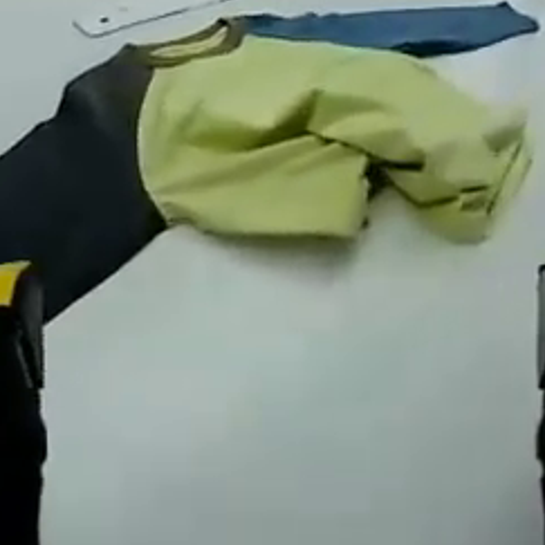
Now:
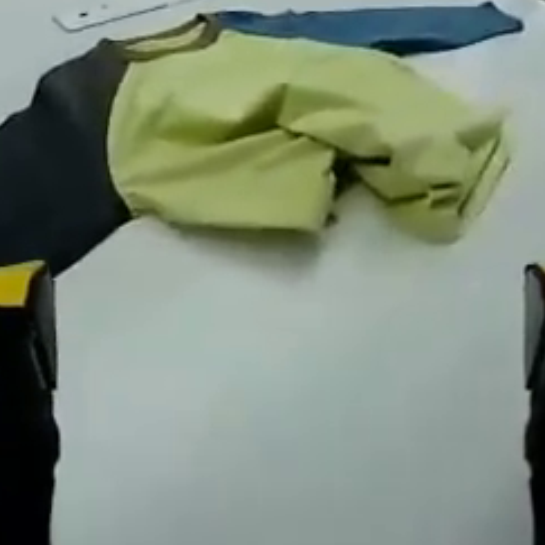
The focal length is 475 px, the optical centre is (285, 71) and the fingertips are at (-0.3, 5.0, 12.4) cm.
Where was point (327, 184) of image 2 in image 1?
[361, 190]
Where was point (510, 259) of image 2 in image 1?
[530, 260]
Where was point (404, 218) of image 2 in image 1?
[435, 221]
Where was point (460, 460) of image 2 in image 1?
[480, 458]
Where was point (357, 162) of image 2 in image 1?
[389, 167]
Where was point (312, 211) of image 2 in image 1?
[347, 217]
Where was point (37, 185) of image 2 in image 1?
[67, 193]
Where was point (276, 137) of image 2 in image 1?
[308, 143]
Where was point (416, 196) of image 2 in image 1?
[446, 199]
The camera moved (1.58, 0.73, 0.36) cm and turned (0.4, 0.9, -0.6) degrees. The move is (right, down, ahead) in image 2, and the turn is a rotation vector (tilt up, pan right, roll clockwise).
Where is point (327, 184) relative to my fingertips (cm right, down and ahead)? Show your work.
Match in image 1: (361, 190)
Lens distortion: too large to triangulate
Depth ≈ 28.6 cm
Right of the camera ≈ 2.6 cm
Down from the camera ≈ 7.0 cm
Offset = (right, down, depth) − fingertips = (2.6, 7.0, 28.6) − (-0.3, 5.0, 12.4) = (2.9, 2.0, 16.2) cm
If I closed now, would that point be between the fingertips? no
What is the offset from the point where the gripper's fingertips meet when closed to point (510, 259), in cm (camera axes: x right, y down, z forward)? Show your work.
Match in image 1: (530, 260)
Lens distortion: too large to triangulate
Depth ≈ 27.6 cm
Right of the camera ≈ 15.2 cm
Down from the camera ≈ 12.7 cm
Offset = (right, down, depth) − fingertips = (15.2, 12.7, 27.6) − (-0.3, 5.0, 12.4) = (15.5, 7.7, 15.2) cm
If I closed now, would that point be between the fingertips? no
